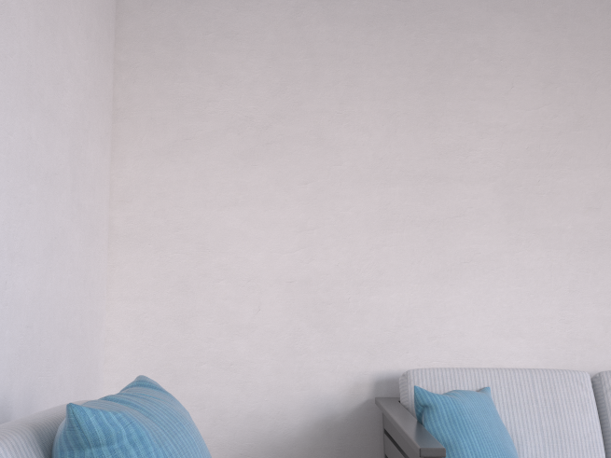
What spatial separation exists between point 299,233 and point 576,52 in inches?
50.5

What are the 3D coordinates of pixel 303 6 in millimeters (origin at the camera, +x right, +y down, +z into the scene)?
(-8, -855, 3184)

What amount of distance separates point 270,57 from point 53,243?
1.29m

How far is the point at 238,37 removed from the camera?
3.16 meters

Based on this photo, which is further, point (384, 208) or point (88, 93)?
point (384, 208)

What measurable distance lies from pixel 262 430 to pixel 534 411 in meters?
0.95

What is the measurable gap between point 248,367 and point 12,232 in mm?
1363

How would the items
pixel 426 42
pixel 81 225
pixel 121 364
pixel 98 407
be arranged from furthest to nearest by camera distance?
pixel 426 42, pixel 121 364, pixel 81 225, pixel 98 407

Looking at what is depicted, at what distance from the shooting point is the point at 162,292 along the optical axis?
3.04 m

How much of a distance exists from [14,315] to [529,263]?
1966 millimetres

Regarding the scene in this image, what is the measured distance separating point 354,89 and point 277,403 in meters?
1.21

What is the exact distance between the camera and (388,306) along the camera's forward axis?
3.08m

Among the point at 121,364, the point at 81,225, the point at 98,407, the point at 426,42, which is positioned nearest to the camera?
the point at 98,407

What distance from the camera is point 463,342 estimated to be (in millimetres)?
3088

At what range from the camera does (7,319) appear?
5.96ft

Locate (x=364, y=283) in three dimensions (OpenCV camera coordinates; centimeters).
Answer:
(22, 20, 309)

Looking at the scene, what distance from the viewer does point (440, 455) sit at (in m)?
2.20

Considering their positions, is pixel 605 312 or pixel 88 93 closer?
pixel 88 93

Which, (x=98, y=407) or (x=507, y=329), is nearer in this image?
(x=98, y=407)

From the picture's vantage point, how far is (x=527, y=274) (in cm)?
313

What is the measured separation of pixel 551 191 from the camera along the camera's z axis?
125 inches

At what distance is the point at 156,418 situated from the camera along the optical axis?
53.9 inches

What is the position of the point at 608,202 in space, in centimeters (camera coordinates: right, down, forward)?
(115, -10, 318)
